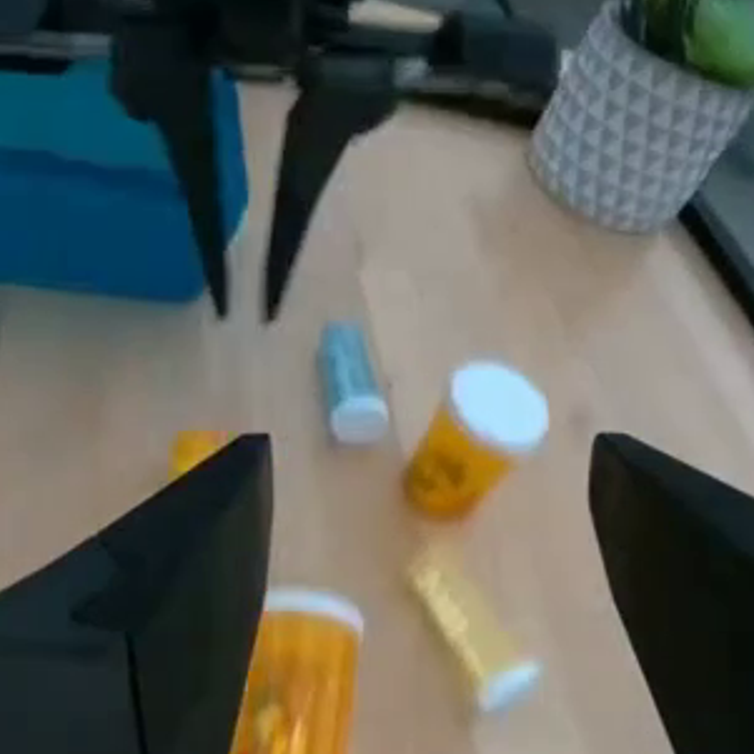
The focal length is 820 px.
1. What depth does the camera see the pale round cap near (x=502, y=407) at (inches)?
About 13.3in
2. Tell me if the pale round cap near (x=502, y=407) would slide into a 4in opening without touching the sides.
Yes
